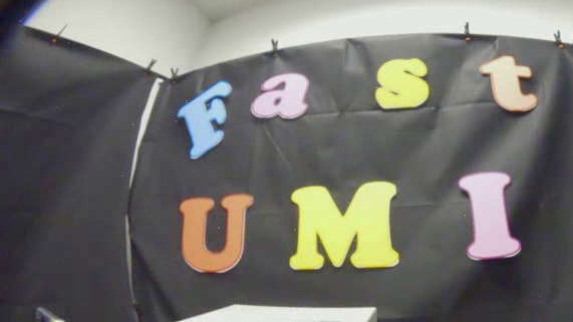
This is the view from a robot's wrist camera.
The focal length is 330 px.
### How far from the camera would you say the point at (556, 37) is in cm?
about 97.2 centimeters

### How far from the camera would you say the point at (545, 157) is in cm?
about 79.5 centimeters

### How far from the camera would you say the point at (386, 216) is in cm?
about 96.9 centimeters

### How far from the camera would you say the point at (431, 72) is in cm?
about 112.8 centimeters

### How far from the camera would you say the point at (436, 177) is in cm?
about 95.0 centimeters

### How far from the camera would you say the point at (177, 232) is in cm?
about 123.1 centimeters

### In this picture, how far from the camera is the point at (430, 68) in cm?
about 113.8 centimeters

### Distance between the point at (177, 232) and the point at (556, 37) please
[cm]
about 183.5 centimeters

